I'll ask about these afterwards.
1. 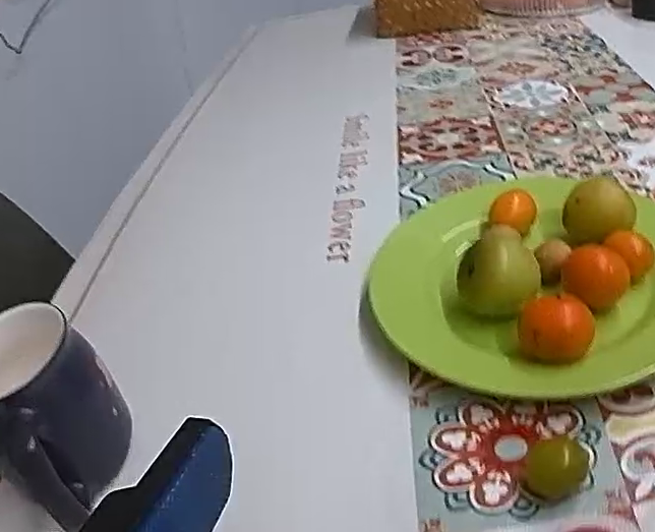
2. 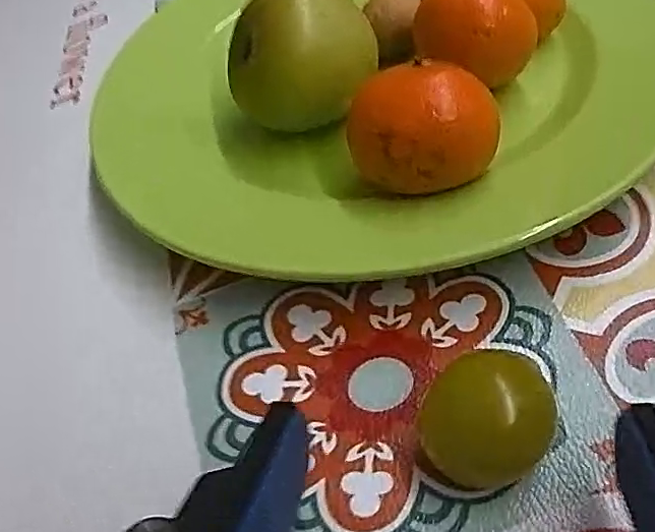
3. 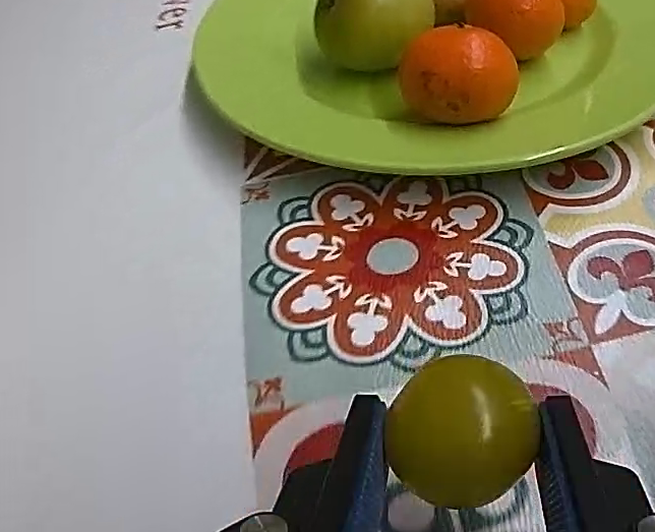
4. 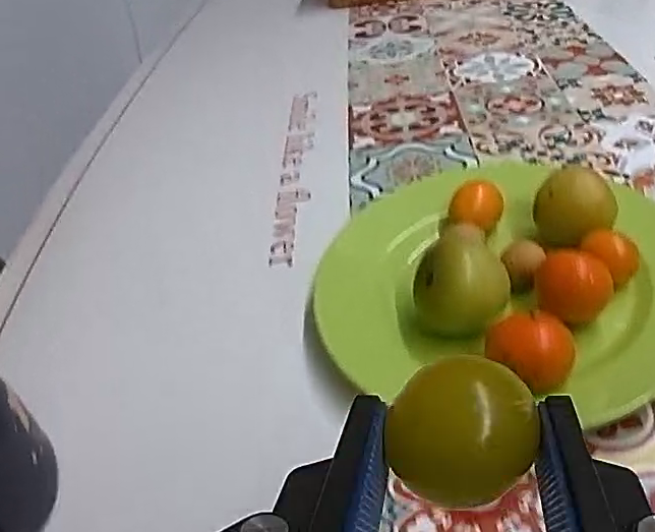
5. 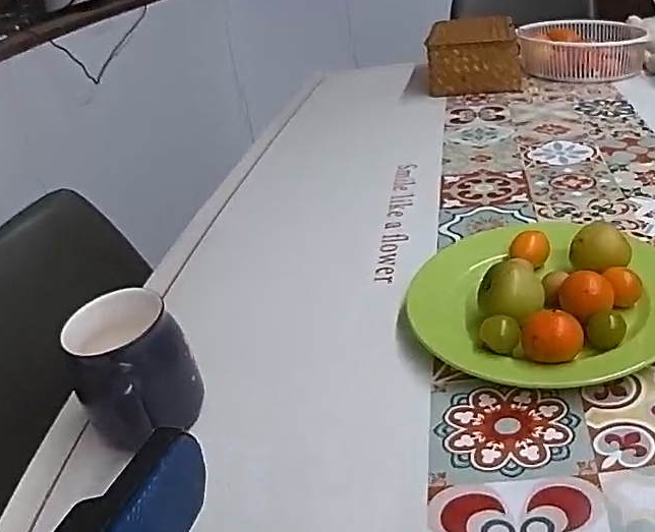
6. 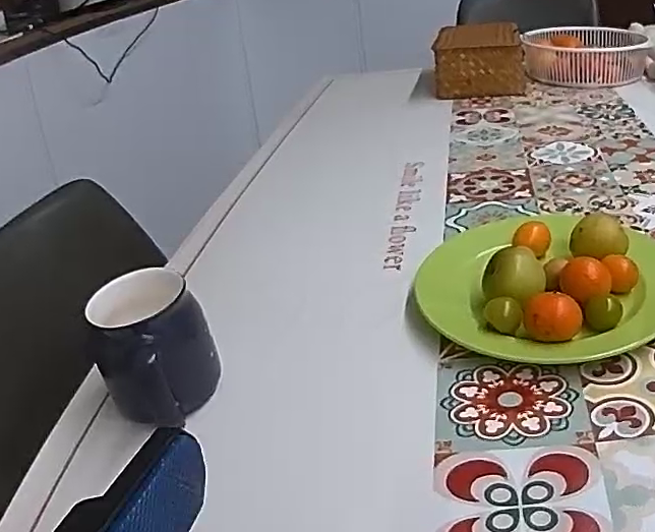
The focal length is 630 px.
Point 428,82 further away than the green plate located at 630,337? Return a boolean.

True

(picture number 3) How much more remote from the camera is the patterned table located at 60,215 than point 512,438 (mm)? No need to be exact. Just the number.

134

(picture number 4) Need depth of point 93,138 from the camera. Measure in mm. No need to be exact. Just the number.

643

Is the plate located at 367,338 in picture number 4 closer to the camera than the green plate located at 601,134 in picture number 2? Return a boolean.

False

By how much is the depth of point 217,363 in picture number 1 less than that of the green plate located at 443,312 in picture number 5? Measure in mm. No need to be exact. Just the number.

74

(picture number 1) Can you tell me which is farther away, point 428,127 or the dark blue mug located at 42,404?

point 428,127

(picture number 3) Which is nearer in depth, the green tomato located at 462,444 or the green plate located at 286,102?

green tomato

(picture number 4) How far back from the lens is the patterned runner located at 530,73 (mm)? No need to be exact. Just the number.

569

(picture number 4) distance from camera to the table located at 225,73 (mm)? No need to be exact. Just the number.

710

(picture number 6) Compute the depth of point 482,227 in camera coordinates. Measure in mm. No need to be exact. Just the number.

564

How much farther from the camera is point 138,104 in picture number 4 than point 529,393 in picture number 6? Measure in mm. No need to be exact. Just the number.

298

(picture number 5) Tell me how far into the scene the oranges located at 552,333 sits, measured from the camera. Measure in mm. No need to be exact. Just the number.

381

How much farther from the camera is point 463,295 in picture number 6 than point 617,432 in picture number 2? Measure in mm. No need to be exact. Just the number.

383

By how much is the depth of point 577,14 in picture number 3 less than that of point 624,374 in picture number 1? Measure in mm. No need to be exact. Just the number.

41

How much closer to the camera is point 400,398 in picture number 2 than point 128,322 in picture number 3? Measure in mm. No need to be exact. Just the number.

50

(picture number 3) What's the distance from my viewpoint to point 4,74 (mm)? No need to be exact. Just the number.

327

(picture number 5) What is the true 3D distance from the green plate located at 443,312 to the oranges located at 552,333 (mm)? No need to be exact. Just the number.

101

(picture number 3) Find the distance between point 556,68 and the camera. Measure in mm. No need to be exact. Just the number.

237

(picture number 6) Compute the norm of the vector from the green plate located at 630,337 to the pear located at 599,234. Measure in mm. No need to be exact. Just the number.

109

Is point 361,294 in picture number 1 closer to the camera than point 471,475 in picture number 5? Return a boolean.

False

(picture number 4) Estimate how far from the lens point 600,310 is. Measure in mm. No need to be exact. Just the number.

290

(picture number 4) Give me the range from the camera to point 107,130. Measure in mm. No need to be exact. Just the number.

651

